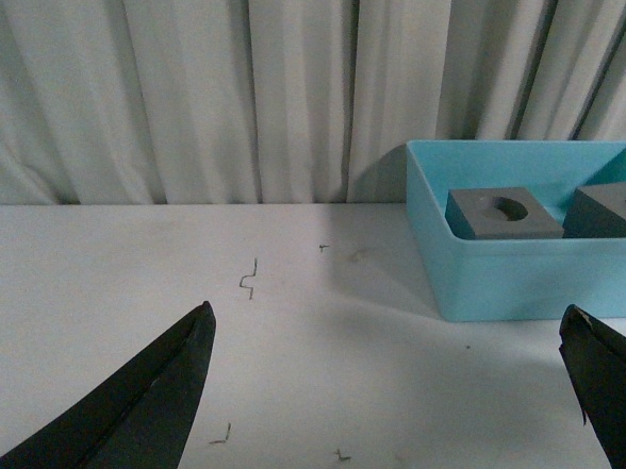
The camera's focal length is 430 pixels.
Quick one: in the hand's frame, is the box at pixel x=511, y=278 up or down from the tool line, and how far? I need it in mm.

Down: 167 millimeters.

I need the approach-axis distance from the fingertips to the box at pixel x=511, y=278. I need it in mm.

Approx. 227 millimeters.

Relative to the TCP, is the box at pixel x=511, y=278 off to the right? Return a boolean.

True

